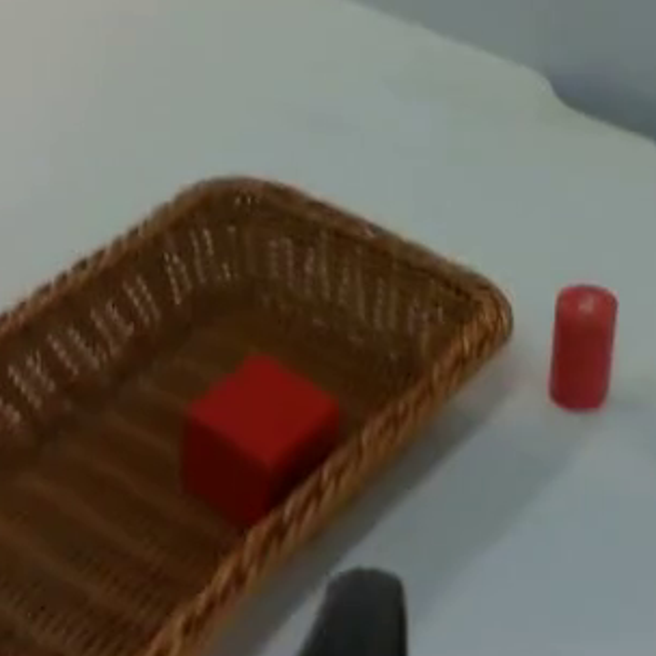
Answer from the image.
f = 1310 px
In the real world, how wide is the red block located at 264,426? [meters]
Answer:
0.070
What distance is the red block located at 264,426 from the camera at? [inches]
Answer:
21.4
